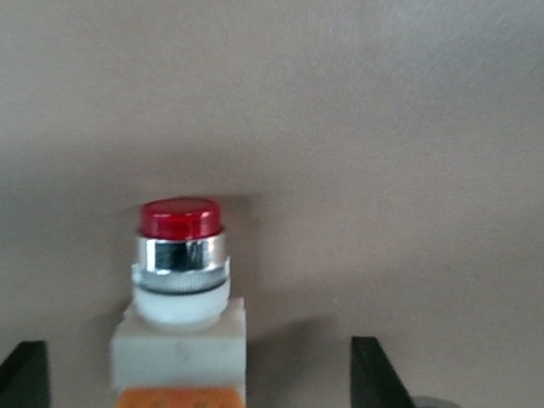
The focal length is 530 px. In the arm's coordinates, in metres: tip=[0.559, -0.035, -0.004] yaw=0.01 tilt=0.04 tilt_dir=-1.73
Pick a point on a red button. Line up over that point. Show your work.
Red button: pixel (178, 218)
Going straight down, the gripper lands at: (201, 352)
Gap right in the picture: about -0.005 m
Gap up in the picture: about 0.047 m
Picture right, in the arm's axes = (cos(yaw), sin(yaw)) = (cos(0.01), sin(0.01)) = (1.000, 0.010)
Picture up, in the arm's axes = (-sin(yaw), cos(yaw)) = (-0.010, 1.000)
Move = gap right * picture right + gap up * picture up = -0.005 * (1.000, 0.010) + 0.047 * (-0.010, 1.000) = (-0.005, 0.047) m
New position = tip + move = (0.559, -0.035) + (-0.005, 0.047) = (0.554, 0.012) m
Distance to move = sqrt((-0.005)^2 + 0.047^2) = 0.047 m
Already lined up (within 0.02 m)? 0.047 >= 0.02, so no
